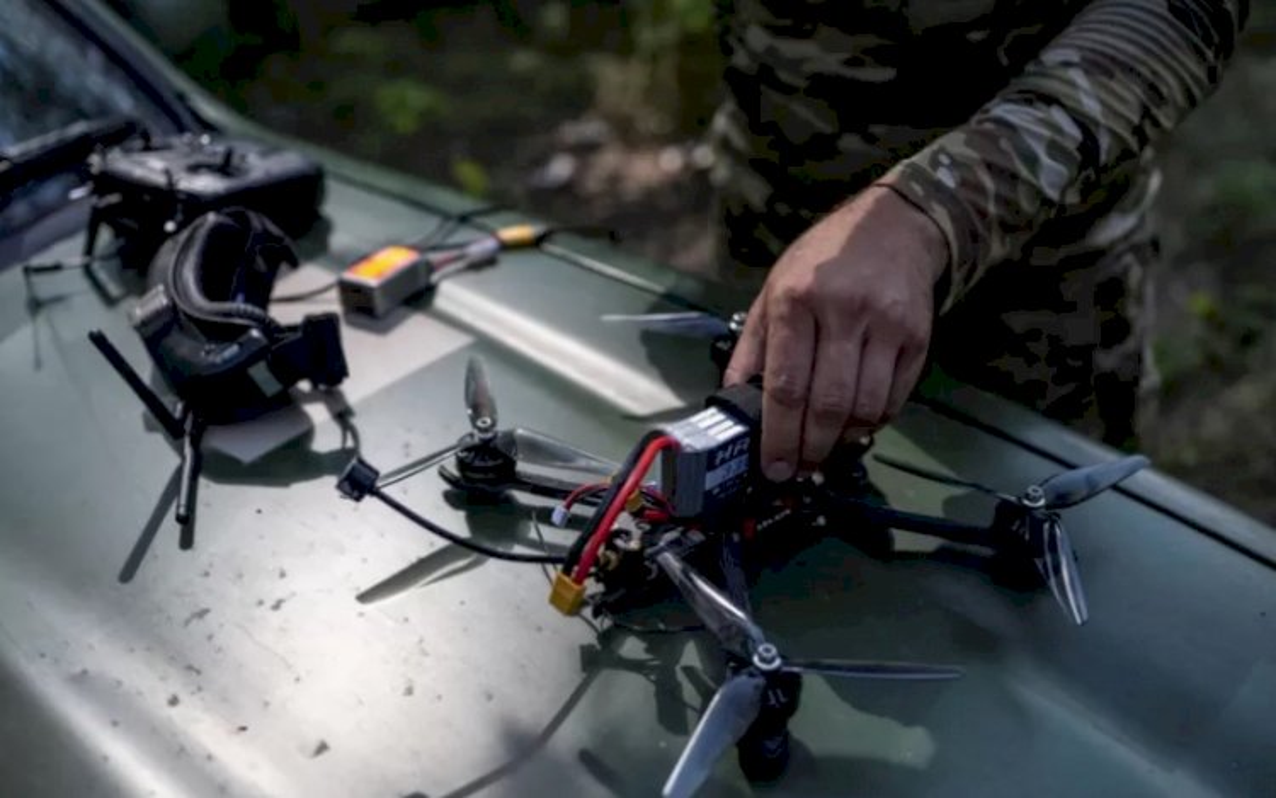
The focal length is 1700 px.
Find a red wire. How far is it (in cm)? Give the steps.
Pixel: (618, 506)
Endpoints: (574, 581), (662, 436)
Span in pixels = sqrt((662 - 574)^2 + (581 - 436)^2) = 170 px
Physical span: about 8.8 cm
Depth = focal length * physical span / span in pixels = 1700 * 8.8 / 170 = 88.0 cm
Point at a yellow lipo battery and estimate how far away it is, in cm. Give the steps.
Pixel: (383, 279)
Endpoints: (341, 298), (429, 261)
Span in pixels = sqrt((429 - 341)^2 + (298 - 261)^2) = 95 px
Physical span: about 6.8 cm
Depth = focal length * physical span / span in pixels = 1700 * 6.8 / 95 = 121.7 cm
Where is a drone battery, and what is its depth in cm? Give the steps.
Pixel: (706, 463)
Endpoints: (684, 516), (725, 412)
Span in pixels = sqrt((725 - 684)^2 + (516 - 412)^2) = 112 px
Physical span: about 6.0 cm
Depth = focal length * physical span / span in pixels = 1700 * 6.0 / 112 = 91.1 cm
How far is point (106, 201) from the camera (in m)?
1.241
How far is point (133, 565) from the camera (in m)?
0.977
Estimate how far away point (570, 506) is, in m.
0.980
